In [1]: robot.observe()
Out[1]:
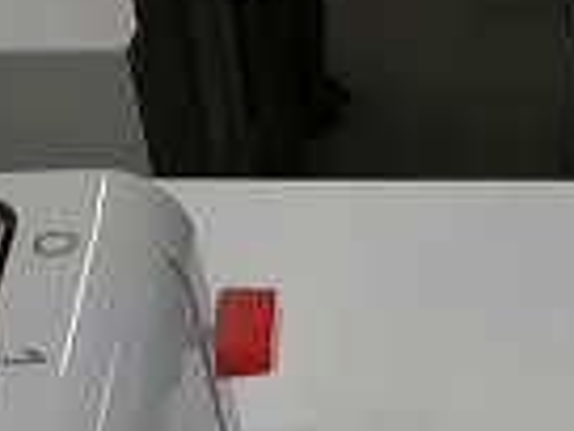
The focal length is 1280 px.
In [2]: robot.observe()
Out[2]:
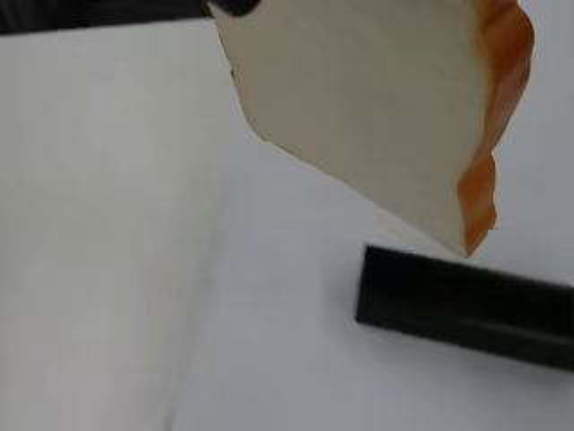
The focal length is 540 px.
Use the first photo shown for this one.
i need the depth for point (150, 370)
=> About 37.6 cm.
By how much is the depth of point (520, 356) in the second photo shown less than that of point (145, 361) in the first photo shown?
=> 7.0 cm.
